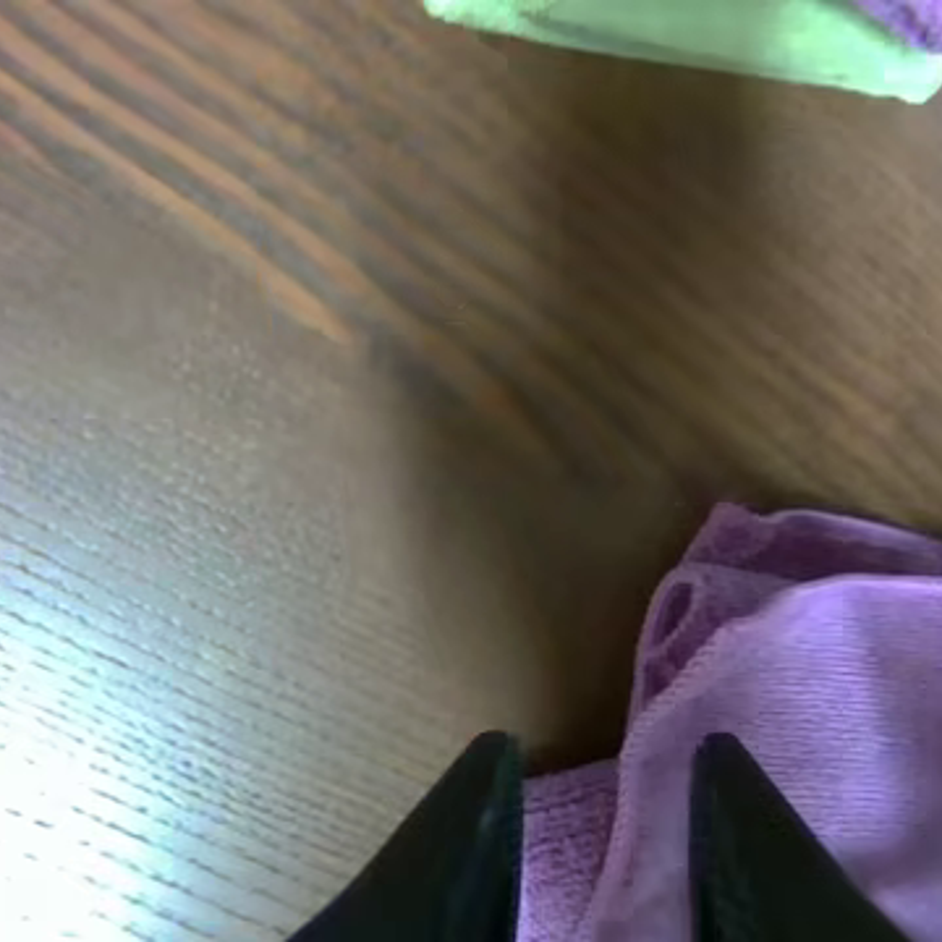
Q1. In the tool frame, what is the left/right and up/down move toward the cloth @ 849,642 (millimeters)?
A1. right: 64 millimeters, down: 61 millimeters

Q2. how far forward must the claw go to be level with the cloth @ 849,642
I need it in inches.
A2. 4.1 inches

